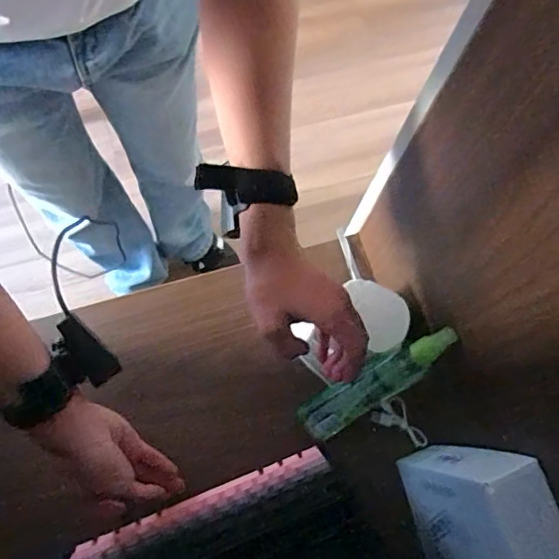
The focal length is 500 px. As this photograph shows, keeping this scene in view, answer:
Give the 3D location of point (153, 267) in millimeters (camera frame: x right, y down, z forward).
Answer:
(-292, -28, 1163)

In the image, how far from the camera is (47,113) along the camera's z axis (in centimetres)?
63.7

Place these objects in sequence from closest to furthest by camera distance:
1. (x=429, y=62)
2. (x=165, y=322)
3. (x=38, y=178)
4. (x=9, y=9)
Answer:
(x=9, y=9) → (x=165, y=322) → (x=38, y=178) → (x=429, y=62)

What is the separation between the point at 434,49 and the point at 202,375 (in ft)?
4.473

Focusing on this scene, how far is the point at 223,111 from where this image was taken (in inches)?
16.69

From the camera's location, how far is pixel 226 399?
0.601 m

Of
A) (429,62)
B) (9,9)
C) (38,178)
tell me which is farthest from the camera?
(429,62)

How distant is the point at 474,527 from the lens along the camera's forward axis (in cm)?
43.6

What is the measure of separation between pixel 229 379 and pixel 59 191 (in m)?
0.415

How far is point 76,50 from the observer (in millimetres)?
555

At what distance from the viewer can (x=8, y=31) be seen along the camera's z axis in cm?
49.1

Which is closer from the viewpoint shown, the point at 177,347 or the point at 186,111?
the point at 177,347

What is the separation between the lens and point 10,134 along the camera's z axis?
0.633m

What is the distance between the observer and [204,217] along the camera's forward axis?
1251 mm

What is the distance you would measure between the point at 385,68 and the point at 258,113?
1.364m

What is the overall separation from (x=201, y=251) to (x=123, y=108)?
0.564 metres

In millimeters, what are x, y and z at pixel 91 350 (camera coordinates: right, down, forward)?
(-172, 65, 462)

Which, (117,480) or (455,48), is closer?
(455,48)

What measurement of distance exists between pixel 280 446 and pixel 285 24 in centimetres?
43.7

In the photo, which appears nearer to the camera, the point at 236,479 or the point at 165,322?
the point at 236,479

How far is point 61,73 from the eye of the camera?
0.567 metres

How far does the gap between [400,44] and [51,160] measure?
127.0 centimetres

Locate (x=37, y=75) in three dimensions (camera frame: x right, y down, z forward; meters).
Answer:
(-0.271, -0.228, 0.563)
